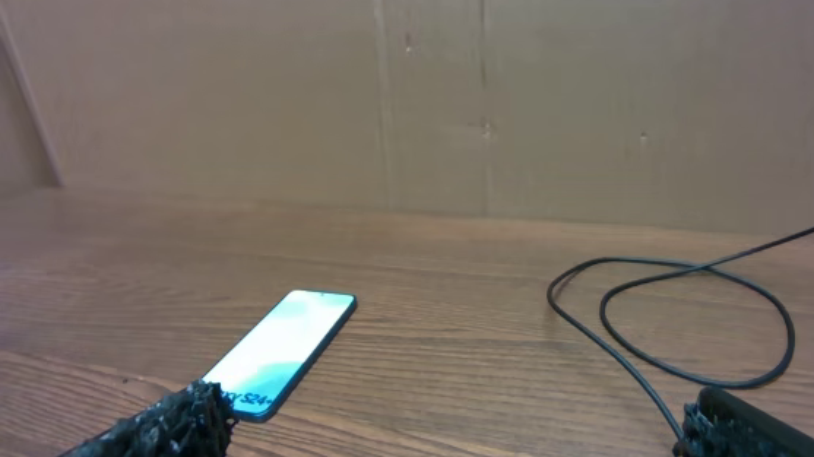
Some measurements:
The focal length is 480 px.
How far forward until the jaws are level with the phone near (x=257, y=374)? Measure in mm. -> The phone near (x=257, y=374) is 219 mm ahead.
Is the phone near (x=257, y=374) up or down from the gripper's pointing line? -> The gripper should go down.
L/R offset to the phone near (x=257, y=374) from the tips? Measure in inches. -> Something like 6.4 in left.
